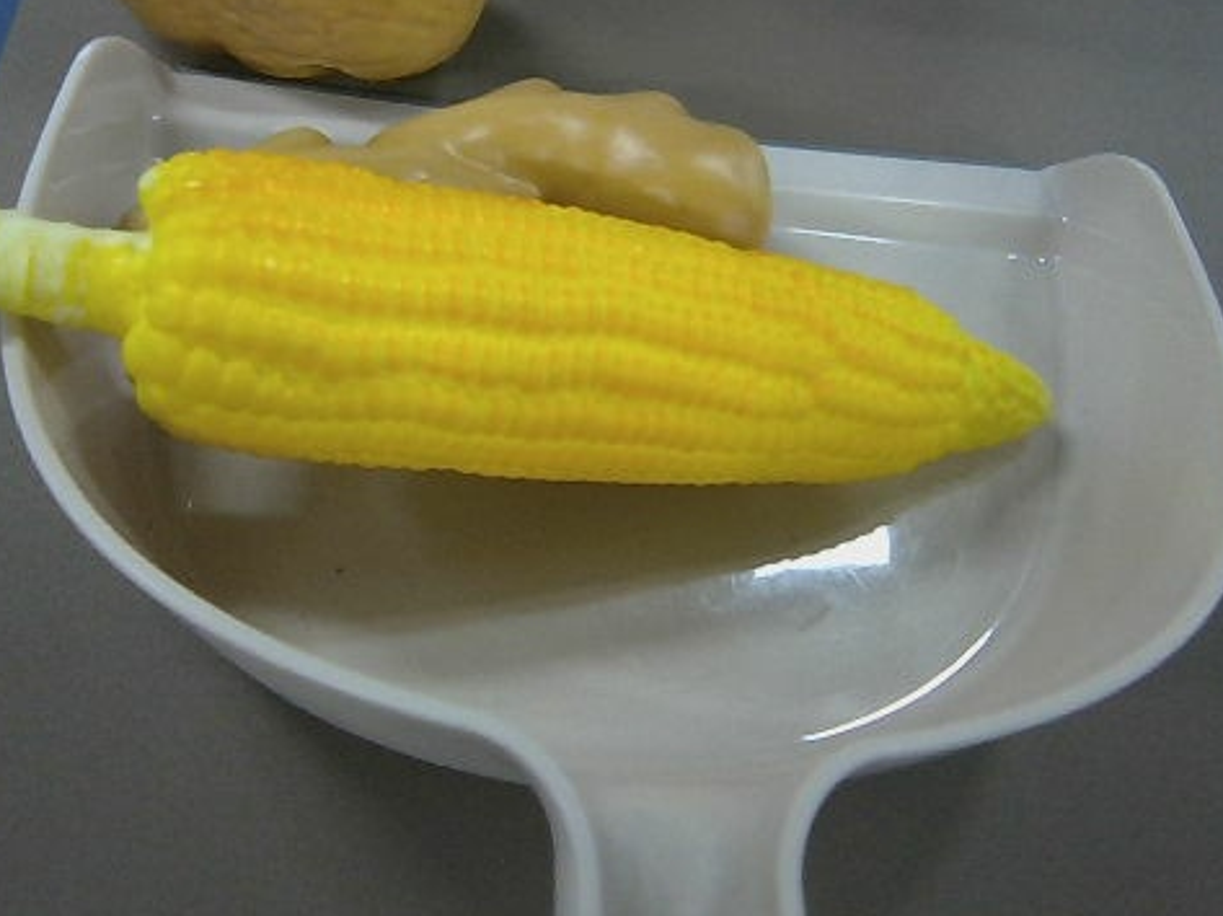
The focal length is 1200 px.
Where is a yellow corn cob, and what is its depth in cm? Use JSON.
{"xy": [308, 309], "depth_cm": 18.7}
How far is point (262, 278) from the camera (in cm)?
18.5
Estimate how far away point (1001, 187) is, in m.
0.297
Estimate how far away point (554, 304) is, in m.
0.198
